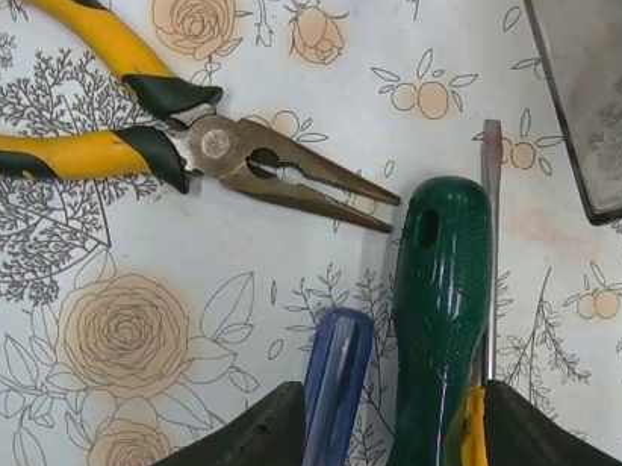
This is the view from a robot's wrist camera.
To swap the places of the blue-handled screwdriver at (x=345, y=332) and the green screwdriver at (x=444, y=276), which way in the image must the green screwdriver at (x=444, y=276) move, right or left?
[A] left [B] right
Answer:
A
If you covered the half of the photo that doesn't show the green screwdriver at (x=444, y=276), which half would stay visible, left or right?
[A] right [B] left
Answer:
A
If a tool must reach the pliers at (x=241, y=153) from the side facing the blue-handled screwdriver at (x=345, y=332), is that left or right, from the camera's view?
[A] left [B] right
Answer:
B
